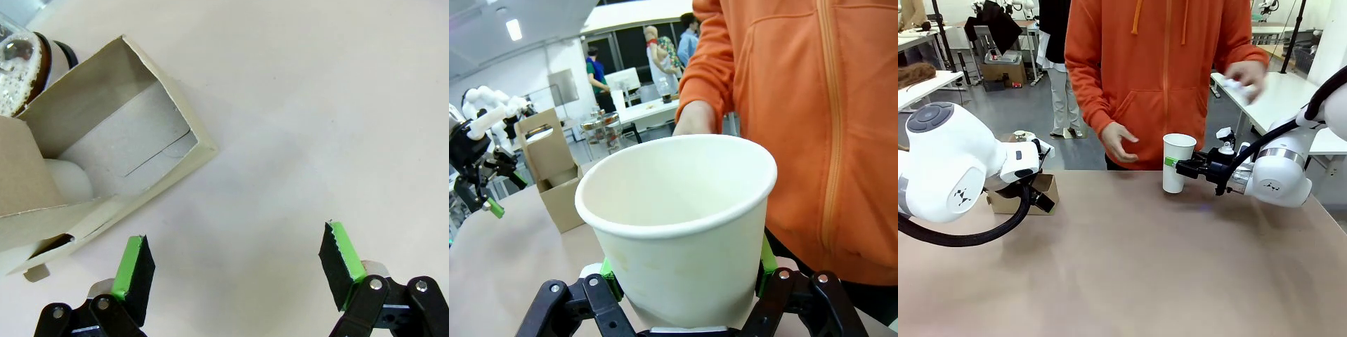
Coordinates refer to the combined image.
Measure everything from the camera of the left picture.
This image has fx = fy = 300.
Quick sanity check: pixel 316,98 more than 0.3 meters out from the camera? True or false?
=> False
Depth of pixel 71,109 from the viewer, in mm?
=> 201 millimeters
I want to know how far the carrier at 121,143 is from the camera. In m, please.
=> 0.25 meters
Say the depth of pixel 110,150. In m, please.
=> 0.25 meters
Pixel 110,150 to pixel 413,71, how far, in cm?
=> 29 centimeters
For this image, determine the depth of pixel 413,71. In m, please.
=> 0.22 meters
